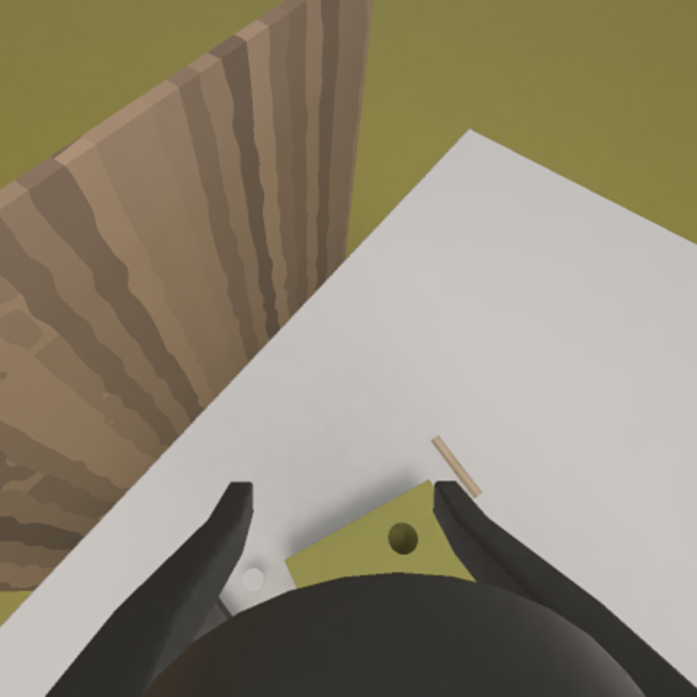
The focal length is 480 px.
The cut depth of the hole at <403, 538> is 1.8 inches.
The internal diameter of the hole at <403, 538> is 1.1 inches.
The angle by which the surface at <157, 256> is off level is 90°.
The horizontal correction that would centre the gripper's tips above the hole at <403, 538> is 2.9 inches.
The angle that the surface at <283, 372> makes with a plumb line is 90°.
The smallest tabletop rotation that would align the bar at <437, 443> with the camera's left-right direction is 56°.
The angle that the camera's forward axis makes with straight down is 27°.
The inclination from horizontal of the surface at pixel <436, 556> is 0°.
